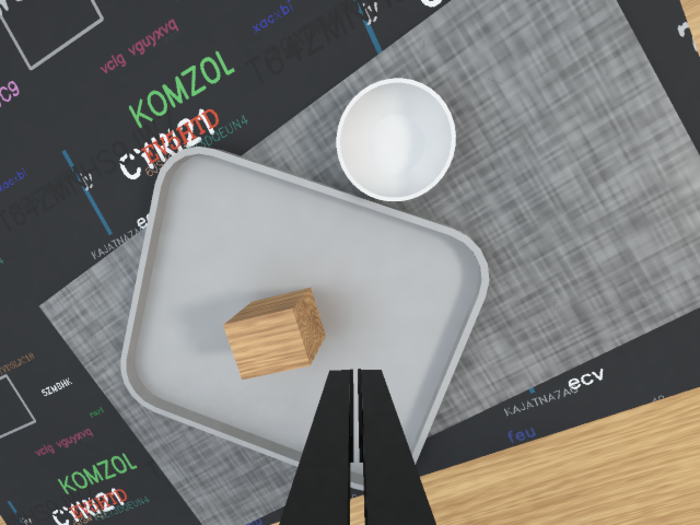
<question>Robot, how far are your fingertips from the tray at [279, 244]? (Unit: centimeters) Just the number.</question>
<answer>28.0</answer>
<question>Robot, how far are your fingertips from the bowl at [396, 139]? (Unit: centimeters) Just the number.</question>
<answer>27.1</answer>
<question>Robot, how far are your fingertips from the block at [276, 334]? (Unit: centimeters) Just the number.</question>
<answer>22.9</answer>
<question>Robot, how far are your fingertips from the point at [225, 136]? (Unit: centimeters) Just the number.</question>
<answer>31.6</answer>
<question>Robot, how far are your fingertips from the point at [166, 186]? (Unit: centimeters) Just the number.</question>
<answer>32.9</answer>
